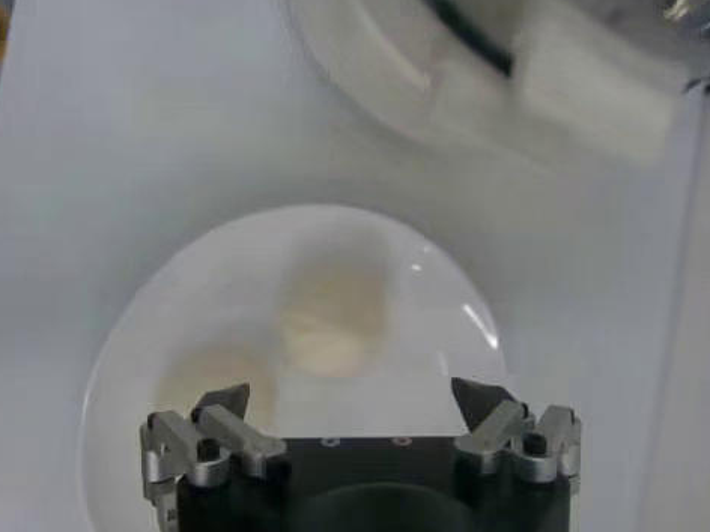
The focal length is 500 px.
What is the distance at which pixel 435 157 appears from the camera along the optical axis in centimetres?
40.6

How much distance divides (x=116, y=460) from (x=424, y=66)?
0.305m

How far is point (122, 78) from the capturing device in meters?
0.323

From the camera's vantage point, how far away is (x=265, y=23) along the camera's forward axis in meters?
0.357

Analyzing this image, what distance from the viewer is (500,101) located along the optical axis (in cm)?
25.6

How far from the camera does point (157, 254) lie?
0.330 metres

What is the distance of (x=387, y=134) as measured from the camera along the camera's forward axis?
0.391 meters

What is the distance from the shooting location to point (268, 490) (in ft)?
0.461

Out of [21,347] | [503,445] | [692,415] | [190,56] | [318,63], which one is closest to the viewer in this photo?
[503,445]

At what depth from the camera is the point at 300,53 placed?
36.7 cm

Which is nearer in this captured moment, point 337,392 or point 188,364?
point 188,364

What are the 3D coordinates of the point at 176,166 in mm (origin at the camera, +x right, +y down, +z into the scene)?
(-122, -68, 335)

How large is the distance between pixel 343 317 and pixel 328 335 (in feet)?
0.057

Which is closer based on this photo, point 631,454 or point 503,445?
point 503,445

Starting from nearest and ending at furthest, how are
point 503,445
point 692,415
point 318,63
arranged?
point 503,445 → point 318,63 → point 692,415

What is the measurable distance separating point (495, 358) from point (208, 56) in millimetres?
309

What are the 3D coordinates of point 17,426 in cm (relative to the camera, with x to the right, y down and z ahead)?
(-21.4, 10.2, 30.0)

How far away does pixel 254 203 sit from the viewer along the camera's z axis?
13.96 inches

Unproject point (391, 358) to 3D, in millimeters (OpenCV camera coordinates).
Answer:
(28, 72, 385)

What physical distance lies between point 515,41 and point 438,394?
271 millimetres

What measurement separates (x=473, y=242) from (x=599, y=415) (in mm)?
212

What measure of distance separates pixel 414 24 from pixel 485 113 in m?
0.058

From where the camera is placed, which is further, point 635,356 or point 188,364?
point 635,356
